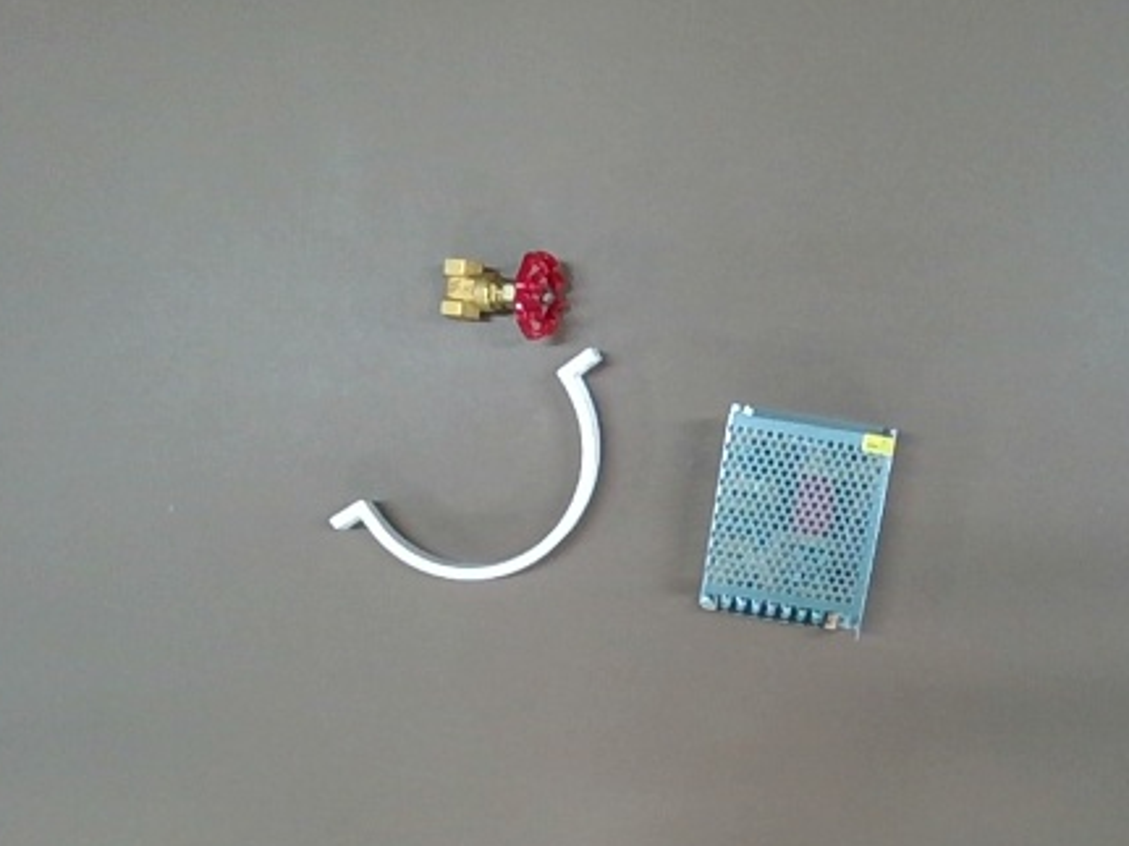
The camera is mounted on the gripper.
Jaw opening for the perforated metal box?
About 9.7 cm.
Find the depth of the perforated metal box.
About 60.4 cm.
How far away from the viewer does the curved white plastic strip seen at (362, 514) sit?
About 63.4 cm.
